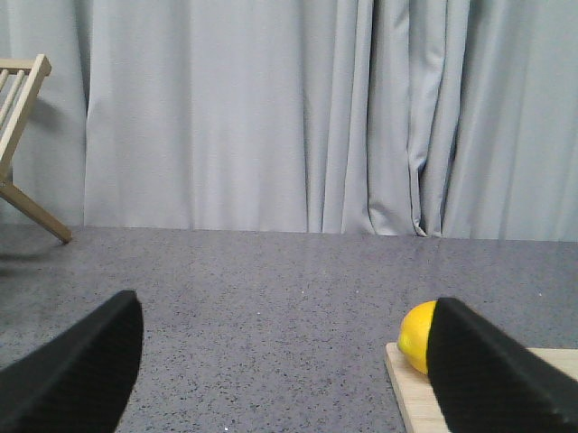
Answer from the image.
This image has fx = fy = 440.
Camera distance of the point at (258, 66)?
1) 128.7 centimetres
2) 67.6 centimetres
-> 2)
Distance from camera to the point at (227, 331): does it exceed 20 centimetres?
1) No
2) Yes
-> 2)
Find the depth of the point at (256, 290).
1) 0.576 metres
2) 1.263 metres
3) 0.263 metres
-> 1)
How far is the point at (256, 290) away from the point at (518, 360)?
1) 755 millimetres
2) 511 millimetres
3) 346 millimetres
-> 2)
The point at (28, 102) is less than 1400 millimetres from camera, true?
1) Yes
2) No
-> 1)
